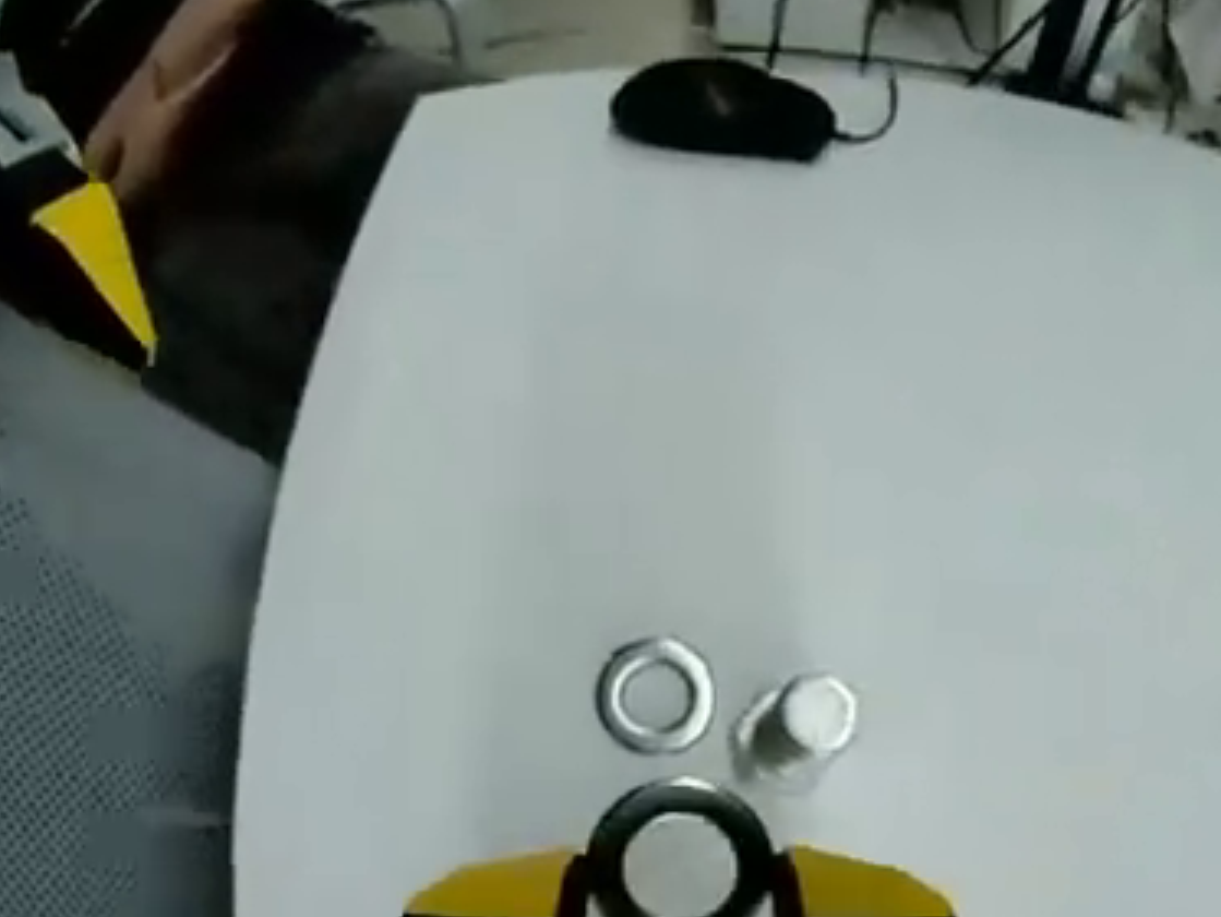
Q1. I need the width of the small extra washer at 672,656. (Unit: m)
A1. Approx. 0.035 metres.

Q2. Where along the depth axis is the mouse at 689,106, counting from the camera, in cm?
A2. Approx. 28.4 centimetres.

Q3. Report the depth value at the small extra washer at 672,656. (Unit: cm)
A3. Approx. 21.5 centimetres.

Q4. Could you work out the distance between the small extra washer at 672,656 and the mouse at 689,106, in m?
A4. Approx. 0.257 metres.

